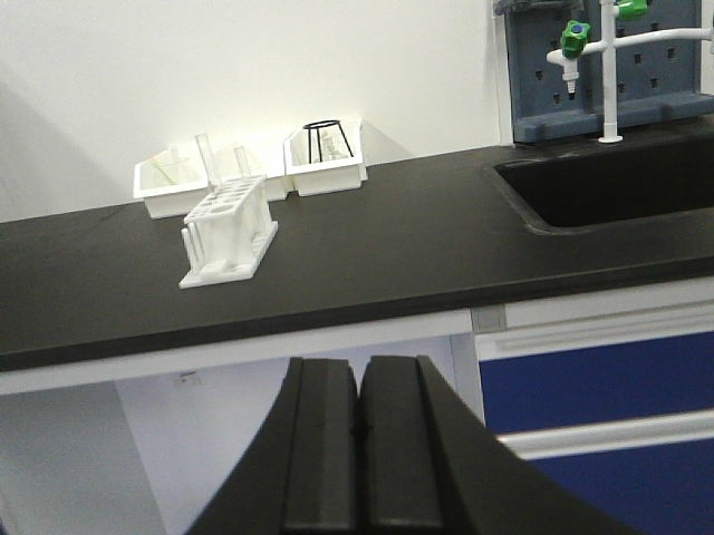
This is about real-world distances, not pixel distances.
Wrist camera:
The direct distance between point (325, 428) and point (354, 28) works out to 124.0 centimeters.
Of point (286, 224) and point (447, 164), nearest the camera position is point (286, 224).
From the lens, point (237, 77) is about 126.1 centimeters away.
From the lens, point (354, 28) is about 122.0 centimeters away.
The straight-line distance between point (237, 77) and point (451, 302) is 88.4 centimeters.
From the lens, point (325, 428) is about 9.3 centimeters away.
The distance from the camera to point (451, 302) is 60.4 centimeters.
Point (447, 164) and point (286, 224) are 41.4 centimeters apart.
